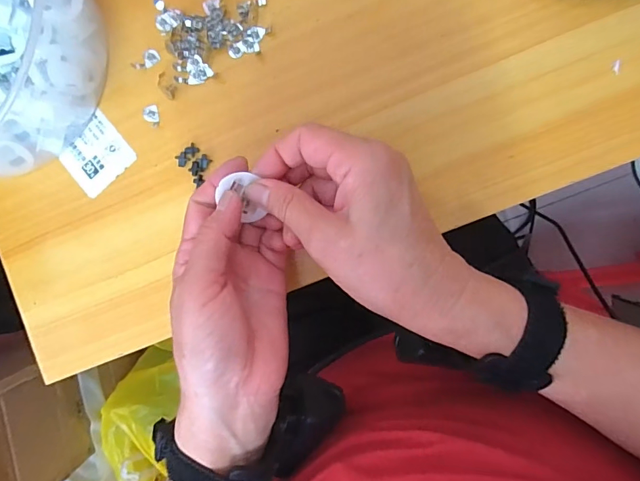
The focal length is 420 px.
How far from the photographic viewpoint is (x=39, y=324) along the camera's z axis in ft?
1.062

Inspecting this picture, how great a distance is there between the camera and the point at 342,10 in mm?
288

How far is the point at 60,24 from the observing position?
0.276 meters

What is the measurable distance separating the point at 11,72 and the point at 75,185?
88 millimetres

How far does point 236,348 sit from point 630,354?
191 mm

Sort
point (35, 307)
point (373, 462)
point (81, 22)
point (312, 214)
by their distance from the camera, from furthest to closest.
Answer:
point (35, 307)
point (81, 22)
point (373, 462)
point (312, 214)

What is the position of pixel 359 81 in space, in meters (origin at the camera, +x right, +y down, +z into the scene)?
(0.028, -0.114, 0.292)

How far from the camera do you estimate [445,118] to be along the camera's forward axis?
0.289 meters

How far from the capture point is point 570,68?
0.925 feet

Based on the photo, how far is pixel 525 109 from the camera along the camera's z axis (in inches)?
11.21

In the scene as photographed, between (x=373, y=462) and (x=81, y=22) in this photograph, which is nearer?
(x=373, y=462)

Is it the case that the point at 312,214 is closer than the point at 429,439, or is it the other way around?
the point at 312,214

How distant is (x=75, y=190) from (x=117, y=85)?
87 mm

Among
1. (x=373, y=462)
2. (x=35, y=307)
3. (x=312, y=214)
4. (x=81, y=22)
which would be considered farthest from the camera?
(x=35, y=307)

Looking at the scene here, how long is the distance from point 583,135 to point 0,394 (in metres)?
0.623

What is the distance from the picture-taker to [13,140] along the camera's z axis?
301mm

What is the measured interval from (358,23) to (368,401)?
26.5 centimetres

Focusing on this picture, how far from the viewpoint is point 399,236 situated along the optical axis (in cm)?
19.7

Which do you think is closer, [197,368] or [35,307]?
[197,368]

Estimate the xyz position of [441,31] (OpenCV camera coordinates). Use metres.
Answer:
(0.084, -0.146, 0.284)

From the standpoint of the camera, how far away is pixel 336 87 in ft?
0.963

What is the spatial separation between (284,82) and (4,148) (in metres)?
0.212

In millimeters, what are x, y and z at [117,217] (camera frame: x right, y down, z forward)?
(-154, -19, 314)
